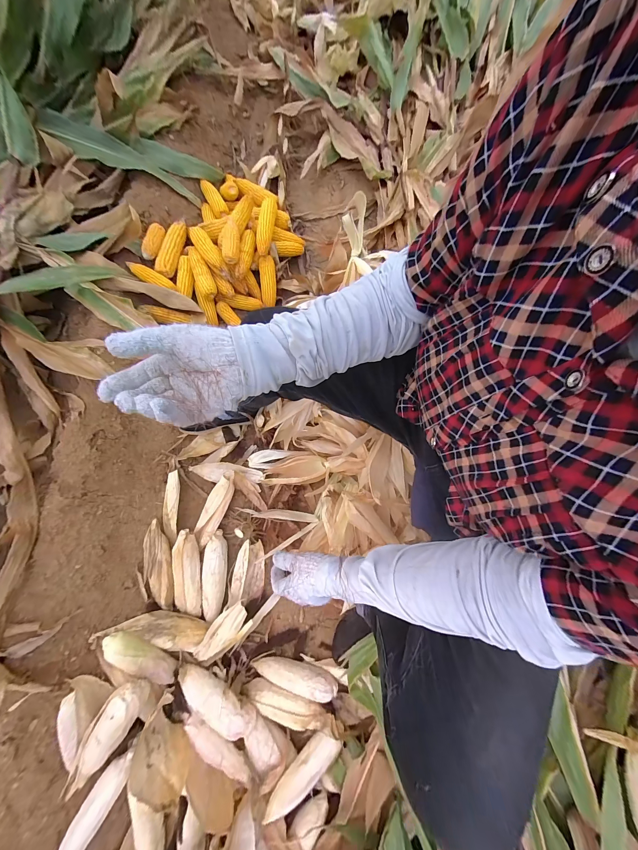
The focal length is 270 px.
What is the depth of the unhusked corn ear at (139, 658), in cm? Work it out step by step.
Opposite edges: (101, 641), (174, 675)
Real size ~ 17.7 cm
Size in the image = sqrt((174 - 101)**2 + (675 - 641)**2) = 81 px
Distance from the camera = focal length * real size / size in the image = 270 * 17.7 / 81 = 59.0 cm
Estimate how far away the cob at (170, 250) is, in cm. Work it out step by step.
Opposite edges: (182, 221), (161, 274)
Real size ~ 18.6 cm
Size in the image = sqrt((182 - 161)**2 + (274 - 221)**2) = 57 px
Distance from the camera = focal length * real size / size in the image = 270 * 18.6 / 57 = 88.1 cm
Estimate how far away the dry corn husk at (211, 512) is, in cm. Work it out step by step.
Opposite edges: (232, 476), (199, 547)
Real size ~ 22.0 cm
Size in the image = sqrt((232 - 199)**2 + (547 - 476)**2) = 78 px
Distance from the camera = focal length * real size / size in the image = 270 * 22.0 / 78 = 76.2 cm
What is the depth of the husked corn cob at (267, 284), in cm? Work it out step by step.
Opposite edges: (266, 254), (270, 307)
Real size ~ 18.8 cm
Size in the image = sqrt((270 - 266)**2 + (307 - 254)**2) = 53 px
Distance from the camera = focal length * real size / size in the image = 270 * 18.8 / 53 = 95.8 cm
